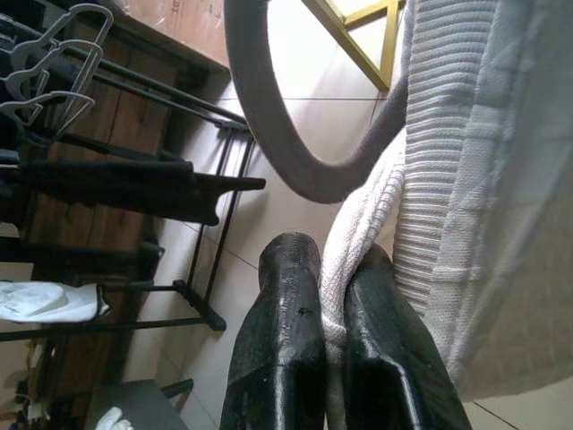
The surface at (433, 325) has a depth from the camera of 8.1 centimeters.
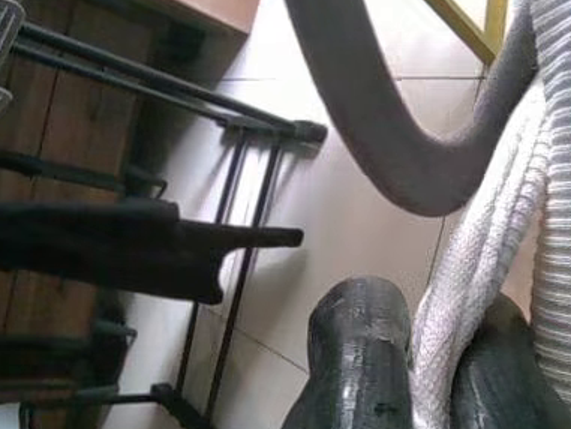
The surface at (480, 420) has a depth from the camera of 6.0 centimeters.
